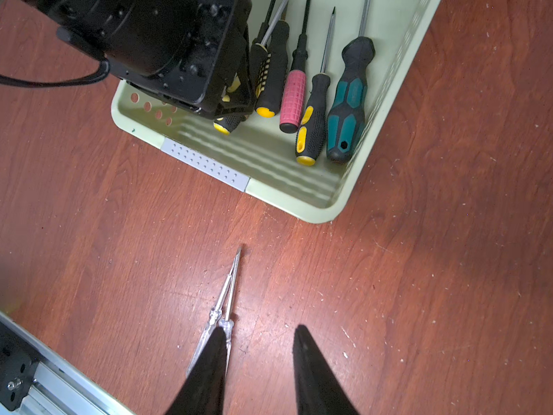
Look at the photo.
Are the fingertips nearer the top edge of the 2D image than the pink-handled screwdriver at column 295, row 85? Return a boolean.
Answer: false
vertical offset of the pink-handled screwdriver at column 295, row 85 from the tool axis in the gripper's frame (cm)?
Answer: up 8.2 cm
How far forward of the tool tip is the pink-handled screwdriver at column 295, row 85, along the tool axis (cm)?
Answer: 19.6 cm
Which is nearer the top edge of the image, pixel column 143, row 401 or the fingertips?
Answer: the fingertips
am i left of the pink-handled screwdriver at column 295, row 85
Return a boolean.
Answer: true
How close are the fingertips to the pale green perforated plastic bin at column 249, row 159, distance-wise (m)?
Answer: 0.186 m
